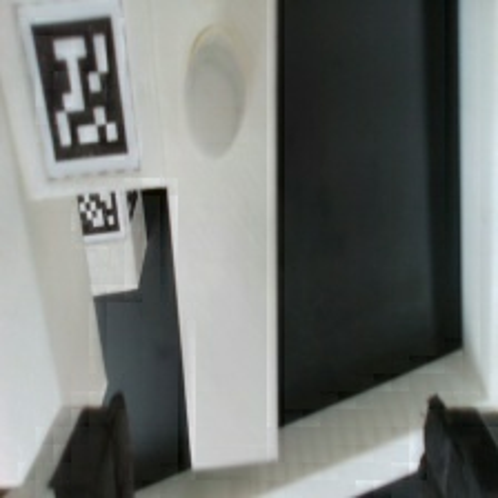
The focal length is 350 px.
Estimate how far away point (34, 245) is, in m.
0.103
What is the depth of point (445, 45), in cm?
18.8
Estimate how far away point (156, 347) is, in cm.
23.3
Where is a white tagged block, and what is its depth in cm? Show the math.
Pixel: (74, 50)
Opposite edges: (37, 92), (128, 81)
Apparent size = √((128 - 37)² + (92 - 81)²) = 92 px
True size ≈ 2.3 cm
Depth = focal length × true size / apparent size = 350 × 2.3 / 92 = 8.7 cm
